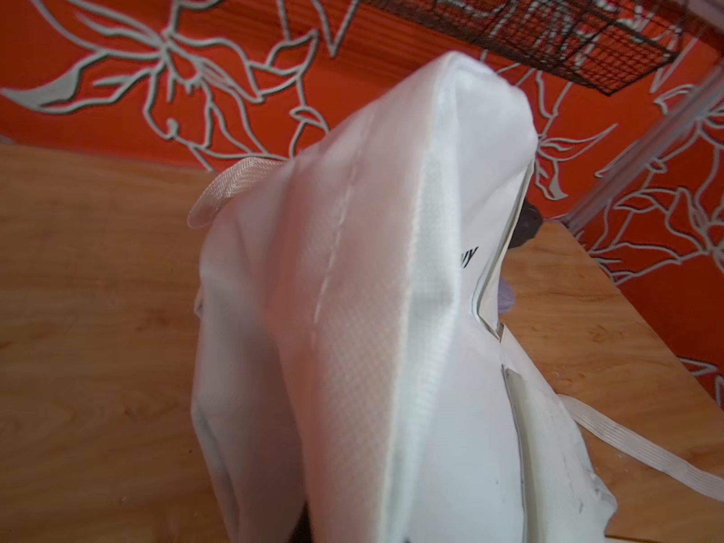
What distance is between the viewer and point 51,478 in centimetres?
21.2

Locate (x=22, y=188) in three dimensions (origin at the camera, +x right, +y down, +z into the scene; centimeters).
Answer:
(-40.2, -9.1, 33.5)

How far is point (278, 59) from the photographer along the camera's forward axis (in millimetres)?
401

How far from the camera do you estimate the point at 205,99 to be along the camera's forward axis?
41.3 cm

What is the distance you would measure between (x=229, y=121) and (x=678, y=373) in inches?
32.57

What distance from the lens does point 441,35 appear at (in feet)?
1.408

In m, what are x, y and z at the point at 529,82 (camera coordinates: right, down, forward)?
(0.279, -0.296, 0.515)

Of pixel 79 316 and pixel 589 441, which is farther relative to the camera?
pixel 589 441

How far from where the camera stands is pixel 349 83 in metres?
0.446

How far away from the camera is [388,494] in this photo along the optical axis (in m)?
0.061

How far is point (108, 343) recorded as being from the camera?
27.4cm

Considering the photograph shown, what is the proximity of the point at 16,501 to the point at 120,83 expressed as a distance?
1.384ft

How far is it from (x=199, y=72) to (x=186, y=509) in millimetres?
454

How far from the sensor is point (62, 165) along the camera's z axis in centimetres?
37.3

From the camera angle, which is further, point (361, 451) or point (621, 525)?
point (621, 525)

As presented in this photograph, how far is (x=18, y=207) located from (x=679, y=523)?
816 mm

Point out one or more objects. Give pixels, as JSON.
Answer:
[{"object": "pinched white fabric", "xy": [374, 282]}]

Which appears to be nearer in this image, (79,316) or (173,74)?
(79,316)
